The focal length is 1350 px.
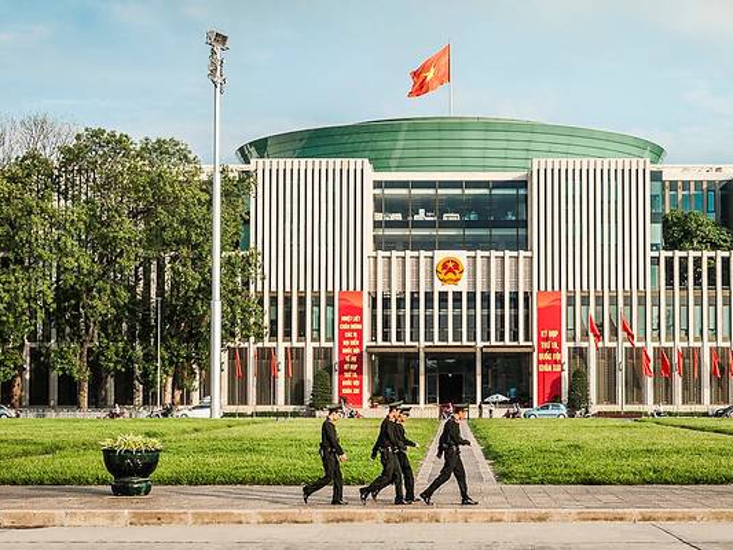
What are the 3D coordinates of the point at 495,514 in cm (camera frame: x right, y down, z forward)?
(205, 380, 2138)

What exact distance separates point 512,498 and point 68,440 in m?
22.8

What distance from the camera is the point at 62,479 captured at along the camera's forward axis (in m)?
28.0

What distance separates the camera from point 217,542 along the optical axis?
18582 mm

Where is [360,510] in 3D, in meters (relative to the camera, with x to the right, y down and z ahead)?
(-0.09, 3.78, 21.71)

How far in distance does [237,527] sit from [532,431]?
121 ft

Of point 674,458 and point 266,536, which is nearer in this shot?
point 266,536

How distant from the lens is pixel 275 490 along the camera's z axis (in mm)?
26469

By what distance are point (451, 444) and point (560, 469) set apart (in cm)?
847

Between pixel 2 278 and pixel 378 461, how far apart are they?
49.9 metres

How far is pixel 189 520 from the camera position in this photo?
69.9 ft

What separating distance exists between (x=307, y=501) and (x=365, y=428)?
36.2 metres

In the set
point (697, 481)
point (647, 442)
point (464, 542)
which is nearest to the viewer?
point (464, 542)

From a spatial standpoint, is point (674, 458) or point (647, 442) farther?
point (647, 442)

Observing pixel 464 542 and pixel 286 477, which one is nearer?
pixel 464 542

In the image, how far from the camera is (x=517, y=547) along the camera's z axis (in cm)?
1755

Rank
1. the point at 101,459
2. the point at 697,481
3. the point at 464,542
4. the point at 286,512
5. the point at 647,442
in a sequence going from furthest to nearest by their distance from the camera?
the point at 647,442
the point at 101,459
the point at 697,481
the point at 286,512
the point at 464,542

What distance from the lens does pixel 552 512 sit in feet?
69.7

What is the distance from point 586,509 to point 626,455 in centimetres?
1427

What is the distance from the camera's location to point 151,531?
20.3m

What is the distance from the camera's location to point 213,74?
67043mm

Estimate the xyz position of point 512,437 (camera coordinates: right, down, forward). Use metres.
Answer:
(5.27, 5.90, 48.81)

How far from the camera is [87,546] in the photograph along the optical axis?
1822cm
